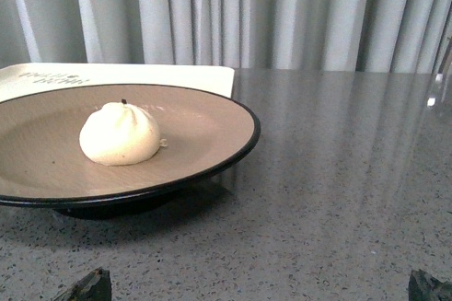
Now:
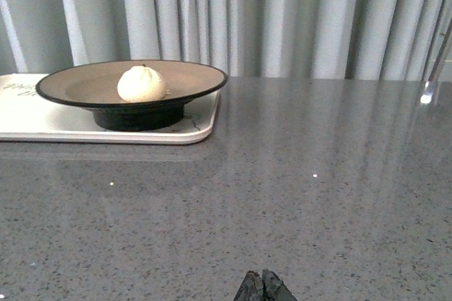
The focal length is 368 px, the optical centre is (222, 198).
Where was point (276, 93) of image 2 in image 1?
[288, 83]
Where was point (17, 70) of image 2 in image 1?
[31, 60]
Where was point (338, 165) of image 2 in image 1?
[355, 146]
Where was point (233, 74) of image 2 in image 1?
[244, 65]
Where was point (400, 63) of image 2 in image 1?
[411, 56]
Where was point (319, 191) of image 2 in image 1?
[339, 169]
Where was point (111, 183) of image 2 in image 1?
hidden
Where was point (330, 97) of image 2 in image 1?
[342, 87]
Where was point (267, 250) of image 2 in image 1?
[291, 219]
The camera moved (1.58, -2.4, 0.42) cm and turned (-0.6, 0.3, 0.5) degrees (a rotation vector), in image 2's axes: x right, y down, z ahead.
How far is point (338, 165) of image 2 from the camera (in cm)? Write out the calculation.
Match in image 1: (355, 146)
Lens distortion: small
Without the rotation = (355, 146) rotated by (0.6, -0.3, -0.5) degrees = (353, 141)
Disparity in y = 141 - 165 = -24 px
Pixels from centre = 141 - 198 = -57 px
Depth = (focal length × move down - pixels from centre × move ahead) / disparity = (368 × (-2.4) - (-57) × 0.42) / (-24) = (-883.2 - (-23.94)) / (-24) = -859.26 / (-24) = 35.8 cm
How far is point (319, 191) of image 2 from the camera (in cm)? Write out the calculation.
Match in image 1: (339, 169)
Lens distortion: small
Without the rotation = (339, 169) rotated by (0.6, -0.3, -0.5) degrees = (337, 164)
Disparity in y = 164 - 191 = -27 px
Pixels from centre = 164 - 198 = -34 px
Depth = (focal length × move down - pixels from centre × move ahead) / disparity = (368 × (-2.4) - (-34) × 0.42) / (-27) = (-883.2 - (-14.28)) / (-27) = -868.92 / (-27) = 32.2 cm
